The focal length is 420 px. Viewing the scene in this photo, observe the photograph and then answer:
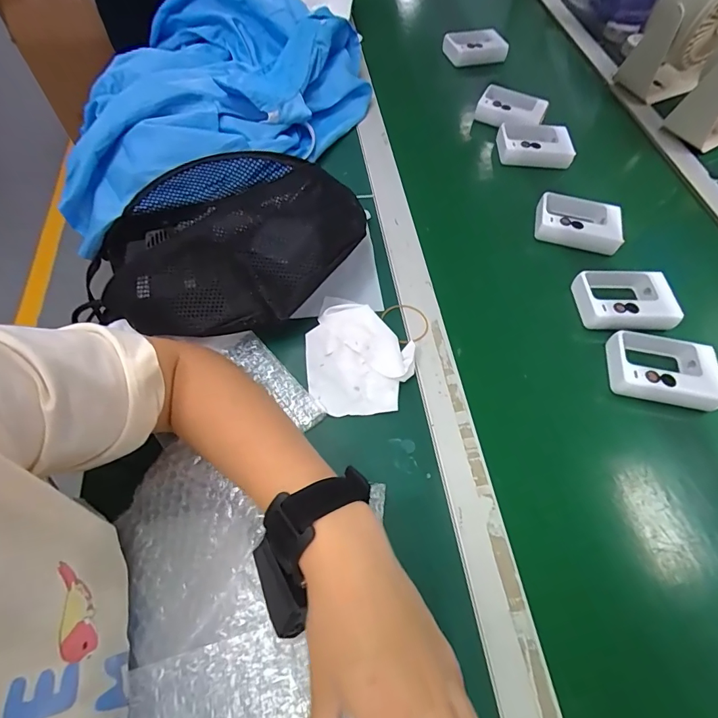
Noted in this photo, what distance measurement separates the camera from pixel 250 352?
40.4 cm

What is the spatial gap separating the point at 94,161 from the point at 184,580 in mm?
440

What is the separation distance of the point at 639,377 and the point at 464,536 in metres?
0.227

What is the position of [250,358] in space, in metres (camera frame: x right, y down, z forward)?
(-0.103, -0.001, 0.400)

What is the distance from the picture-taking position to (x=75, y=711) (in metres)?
0.214

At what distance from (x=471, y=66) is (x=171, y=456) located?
76.9 cm

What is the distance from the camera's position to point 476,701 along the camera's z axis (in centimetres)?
29.0

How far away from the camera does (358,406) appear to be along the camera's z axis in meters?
0.392

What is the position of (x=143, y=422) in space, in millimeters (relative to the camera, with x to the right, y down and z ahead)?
(-143, 42, 277)

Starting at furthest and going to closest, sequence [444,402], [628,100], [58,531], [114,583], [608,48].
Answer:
[608,48], [628,100], [444,402], [114,583], [58,531]

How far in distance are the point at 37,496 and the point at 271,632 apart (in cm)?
16.1

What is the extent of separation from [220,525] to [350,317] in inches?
8.61

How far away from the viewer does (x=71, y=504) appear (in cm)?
23.6

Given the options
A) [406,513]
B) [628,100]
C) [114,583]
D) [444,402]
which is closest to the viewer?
[114,583]

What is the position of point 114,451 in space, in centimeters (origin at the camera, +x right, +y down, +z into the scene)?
(-16.2, 6.1, 27.7)

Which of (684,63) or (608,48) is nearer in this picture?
(684,63)

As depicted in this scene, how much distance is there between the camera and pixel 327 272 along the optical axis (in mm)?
411

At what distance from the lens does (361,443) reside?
1.225 ft

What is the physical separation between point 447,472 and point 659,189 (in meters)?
0.685

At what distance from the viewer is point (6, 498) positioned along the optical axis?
198 millimetres

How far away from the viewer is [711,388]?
1.290ft

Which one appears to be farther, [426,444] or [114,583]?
[426,444]

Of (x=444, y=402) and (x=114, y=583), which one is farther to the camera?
(x=444, y=402)
